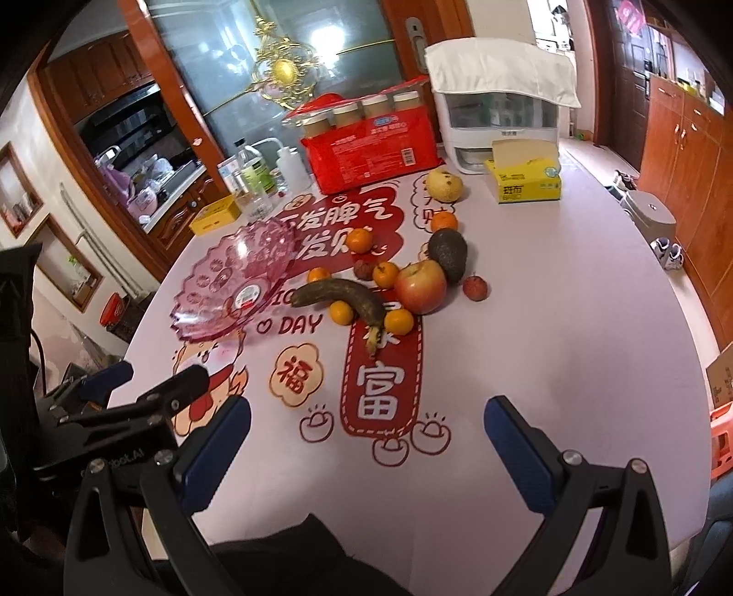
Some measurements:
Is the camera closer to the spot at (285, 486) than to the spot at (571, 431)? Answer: no
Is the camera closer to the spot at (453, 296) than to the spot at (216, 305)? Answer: yes
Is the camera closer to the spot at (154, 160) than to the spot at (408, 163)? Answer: no
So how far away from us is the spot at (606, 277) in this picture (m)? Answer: The z-distance from the camera to the spot at (606, 277) is 0.296 metres.
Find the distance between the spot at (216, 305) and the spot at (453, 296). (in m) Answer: Going straight from the spot at (216, 305) to the spot at (453, 296) covers 0.420 metres.
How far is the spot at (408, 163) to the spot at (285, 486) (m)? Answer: Measured in 3D, the distance from the spot at (408, 163) to the spot at (285, 486) is 0.634 metres.
